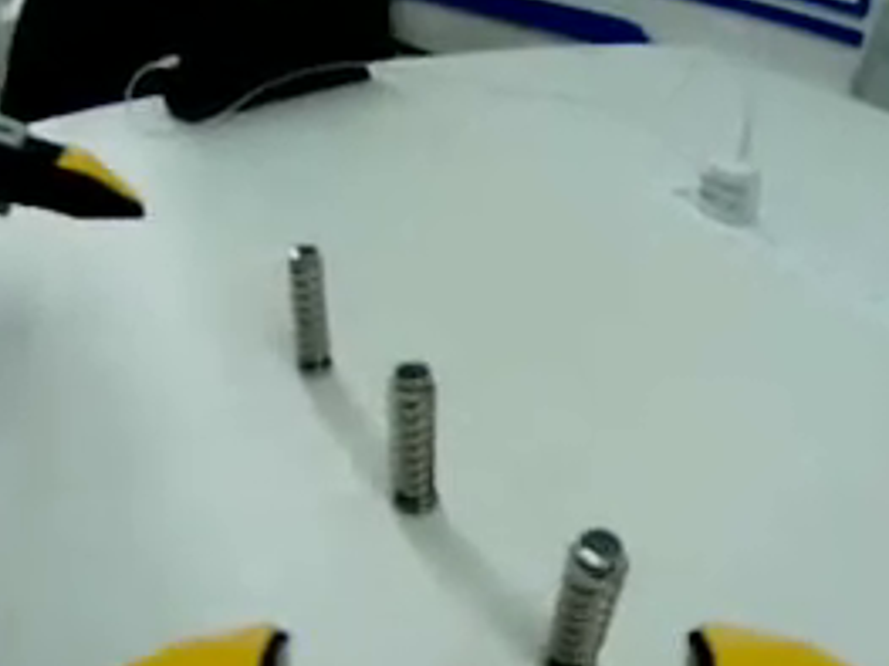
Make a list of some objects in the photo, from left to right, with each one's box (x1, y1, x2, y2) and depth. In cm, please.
- silver metal spring: [287, 243, 331, 375]; 27.7 cm
- silver metal spring: [389, 362, 439, 514]; 21.2 cm
- white plastic device: [696, 95, 761, 227]; 45.5 cm

